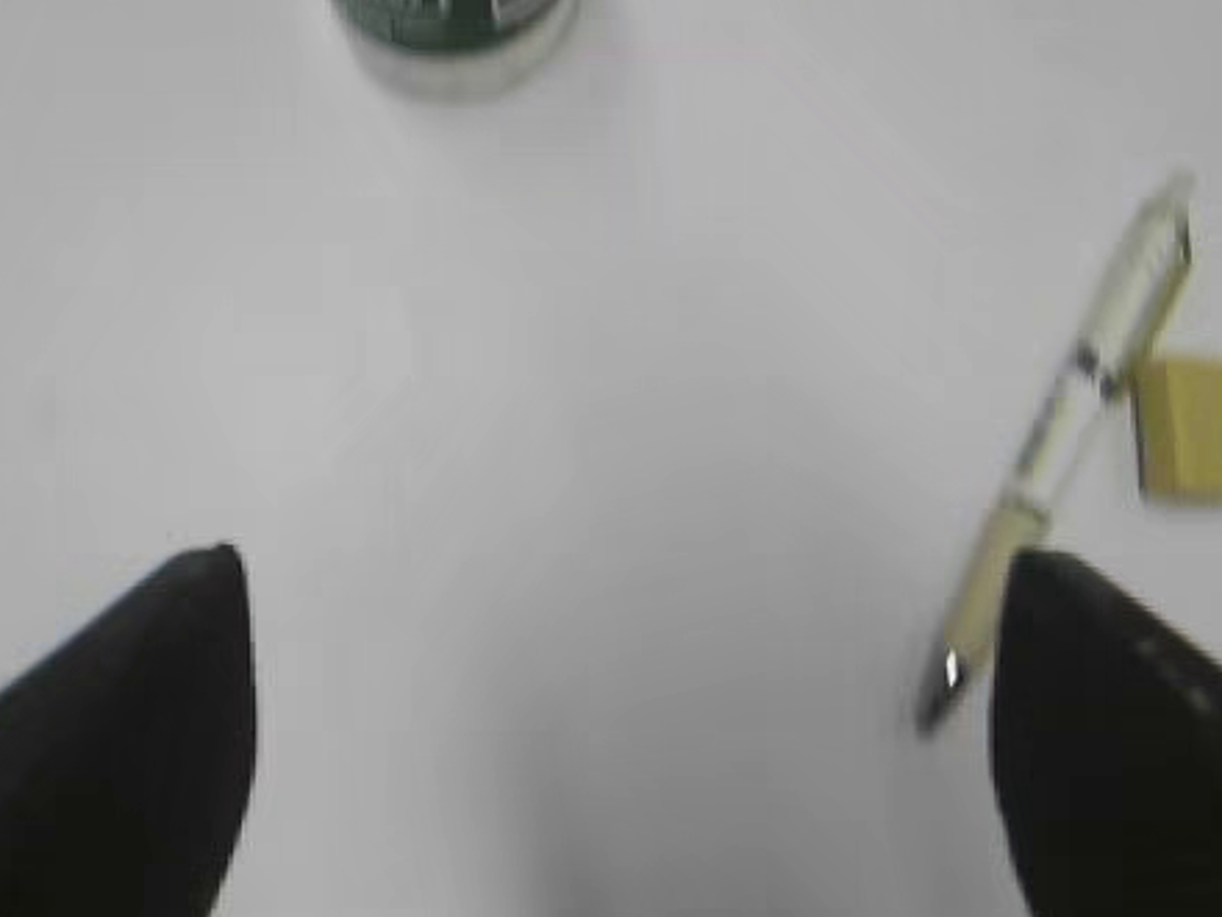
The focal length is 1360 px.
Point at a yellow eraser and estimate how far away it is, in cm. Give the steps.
Pixel: (1195, 429)
Endpoints: (1189, 358), (1202, 505)
Span in pixels = √((1202 - 1189)² + (505 - 358)²) = 148 px
Physical span ≈ 3.1 cm
Distance from the camera = focal length × physical span / span in pixels = 1360 × 3.1 / 148 = 28.5 cm
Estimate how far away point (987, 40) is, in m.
0.335
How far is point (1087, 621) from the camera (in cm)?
10.2
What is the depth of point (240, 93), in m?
0.327
